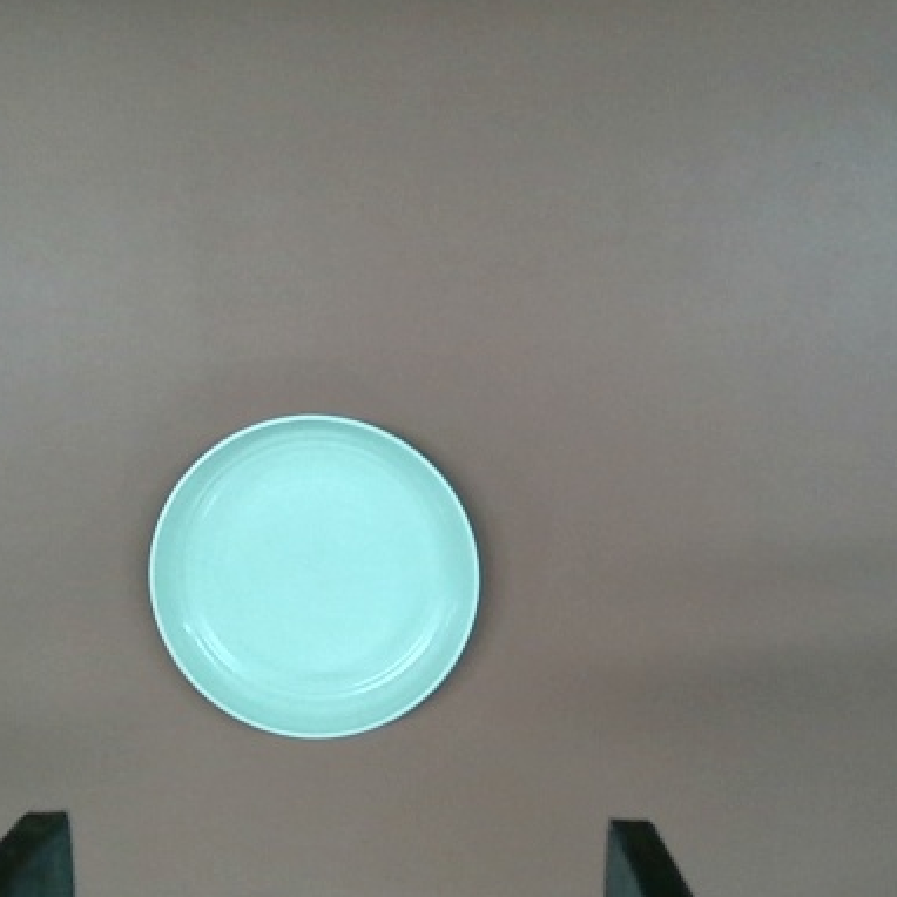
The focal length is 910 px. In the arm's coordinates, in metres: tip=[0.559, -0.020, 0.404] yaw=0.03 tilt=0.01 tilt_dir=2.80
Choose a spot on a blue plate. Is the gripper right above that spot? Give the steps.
Blue plate: at (315, 557)
Where the gripper would land: (392, 532)
Error right in the picture ≈ -0.048 m
Error up in the picture ≈ -0.015 m
Picture right, in the arm's axes = (cos(yaw), sin(yaw)) = (cos(0.03), sin(0.03)) = (1.000, 0.030)
Picture up, in the arm's axes = (-sin(yaw), cos(yaw)) = (-0.030, 1.000)
Move = error right × picture right + error up × picture up = -0.048 × (1.000, 0.030) + (-0.015) × (-0.030, 1.000) = (-0.048, -0.016) m
Target = tip + move = (0.559, -0.020) + (-0.048, -0.016) = (0.511, -0.036) m
Distance to move = √((-0.048)² + (-0.016)²) = 0.051 m
Lined up (within 0.02 m)? 0.051 ≥ 0.02, so no
